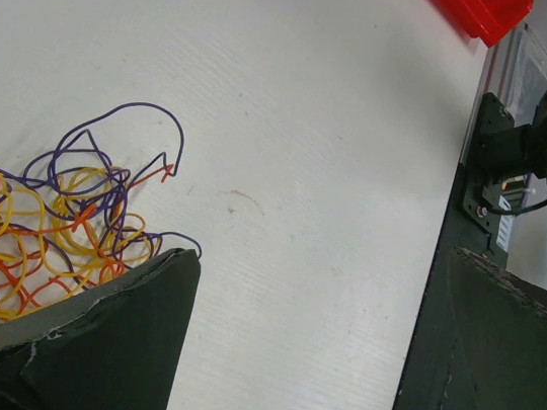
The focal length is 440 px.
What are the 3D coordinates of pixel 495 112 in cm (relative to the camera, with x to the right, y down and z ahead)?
(30.9, -12.8, 57.8)

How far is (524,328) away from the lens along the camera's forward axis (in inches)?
3.40

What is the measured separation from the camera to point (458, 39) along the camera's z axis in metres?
0.570

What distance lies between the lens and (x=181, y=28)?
1.185 ft

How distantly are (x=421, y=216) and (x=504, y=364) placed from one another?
39.5 cm

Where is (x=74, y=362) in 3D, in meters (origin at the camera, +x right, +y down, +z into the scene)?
(-0.035, 0.028, 0.083)

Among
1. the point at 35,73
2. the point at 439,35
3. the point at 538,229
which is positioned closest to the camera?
the point at 35,73

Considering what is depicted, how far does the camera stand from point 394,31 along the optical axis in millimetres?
501

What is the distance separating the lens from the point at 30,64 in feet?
0.990

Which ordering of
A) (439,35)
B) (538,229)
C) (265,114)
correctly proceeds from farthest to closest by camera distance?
(538,229), (439,35), (265,114)

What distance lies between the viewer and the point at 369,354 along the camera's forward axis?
15.97 inches

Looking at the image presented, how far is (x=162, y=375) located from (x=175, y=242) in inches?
8.33

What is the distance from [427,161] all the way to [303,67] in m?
0.187

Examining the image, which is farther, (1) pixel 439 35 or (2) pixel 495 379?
(1) pixel 439 35

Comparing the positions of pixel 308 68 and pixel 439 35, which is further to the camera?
pixel 439 35

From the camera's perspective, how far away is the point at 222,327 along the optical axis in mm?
338

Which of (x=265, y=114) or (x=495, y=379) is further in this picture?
(x=265, y=114)

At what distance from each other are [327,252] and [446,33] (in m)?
0.359

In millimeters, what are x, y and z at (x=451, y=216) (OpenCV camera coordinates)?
(211, 13, 502)

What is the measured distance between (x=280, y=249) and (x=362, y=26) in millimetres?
268

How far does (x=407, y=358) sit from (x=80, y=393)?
0.406 m

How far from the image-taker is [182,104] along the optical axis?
35.1cm

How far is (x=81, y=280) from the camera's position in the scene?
0.293 metres
